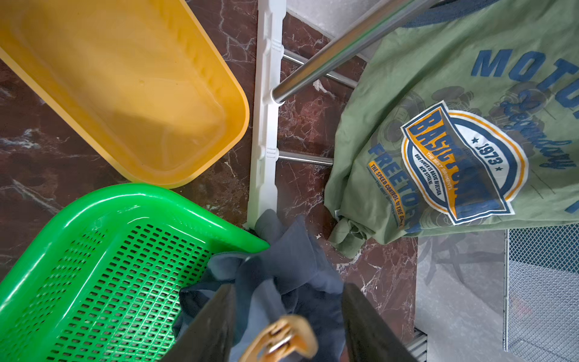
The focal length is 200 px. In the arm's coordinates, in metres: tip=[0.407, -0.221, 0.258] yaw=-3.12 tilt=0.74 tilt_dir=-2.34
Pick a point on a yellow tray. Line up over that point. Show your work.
Yellow tray: pixel (123, 63)
Going straight down, the gripper lands at: (213, 233)
Offset right in the picture ≈ -0.087 m
Offset up in the picture ≈ 0.189 m
Picture right, in the arm's axes = (cos(yaw), sin(yaw)) = (cos(-3.12), sin(-3.12)) = (-1.000, -0.022)
Picture up, in the arm's axes = (-sin(yaw), cos(yaw)) = (0.022, -1.000)
Move = offset right × picture right + offset up × picture up = -0.087 × (-1.000, -0.022) + 0.189 × (0.022, -1.000) = (0.091, -0.187) m
Goal = tip + move = (0.407, -0.221) + (0.091, -0.187) = (0.498, -0.408) m
Distance to move = √(0.091² + (-0.187)²) = 0.208 m
Already lined up (within 0.02 m)? 0.208 ≥ 0.02, so no
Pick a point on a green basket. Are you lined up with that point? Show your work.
Green basket: pixel (89, 289)
Going straight down, the gripper lands at: (213, 233)
Offset right in the picture ≈ -0.115 m
Offset up in the picture ≈ -0.063 m
Picture right, in the arm's axes = (cos(yaw), sin(yaw)) = (cos(-3.12), sin(-3.12)) = (-1.000, -0.022)
Picture up, in the arm's axes = (-sin(yaw), cos(yaw)) = (0.022, -1.000)
Move = offset right × picture right + offset up × picture up = -0.115 × (-1.000, -0.022) + (-0.063) × (0.022, -1.000) = (0.114, 0.066) m
Goal = tip + move = (0.407, -0.221) + (0.114, 0.066) = (0.521, -0.155) m
Distance to move = √(0.114² + 0.066²) = 0.132 m
Lined up (within 0.02 m)? 0.132 ≥ 0.02, so no
